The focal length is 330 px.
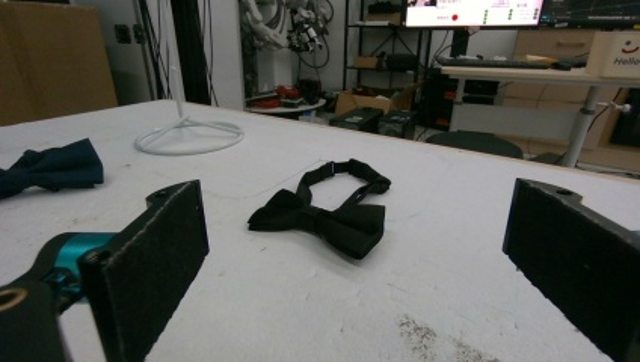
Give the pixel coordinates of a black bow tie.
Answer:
(332,211)

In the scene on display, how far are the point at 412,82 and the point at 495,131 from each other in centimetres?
135.5

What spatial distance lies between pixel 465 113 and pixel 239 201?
171.1 centimetres

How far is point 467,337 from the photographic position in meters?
0.157

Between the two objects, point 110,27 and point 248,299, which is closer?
point 248,299

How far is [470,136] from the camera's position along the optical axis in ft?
3.977

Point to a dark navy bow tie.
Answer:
(53, 168)

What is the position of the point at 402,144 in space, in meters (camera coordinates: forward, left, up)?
(0.422, -0.106, 0.047)

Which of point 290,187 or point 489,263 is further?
point 290,187

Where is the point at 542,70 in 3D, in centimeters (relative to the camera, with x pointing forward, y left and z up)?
(127.0, -86.8, 43.1)

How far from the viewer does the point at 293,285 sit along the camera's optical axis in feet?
0.618

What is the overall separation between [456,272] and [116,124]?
52.5 cm

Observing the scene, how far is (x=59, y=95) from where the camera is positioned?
60.53 inches

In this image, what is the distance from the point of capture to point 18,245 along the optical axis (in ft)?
0.726

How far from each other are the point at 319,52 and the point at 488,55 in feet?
5.287

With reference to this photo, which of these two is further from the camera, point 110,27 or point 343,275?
point 110,27

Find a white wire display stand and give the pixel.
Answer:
(187,136)

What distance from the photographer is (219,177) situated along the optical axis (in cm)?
32.5

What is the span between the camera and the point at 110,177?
32.3cm

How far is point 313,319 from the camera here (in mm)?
166
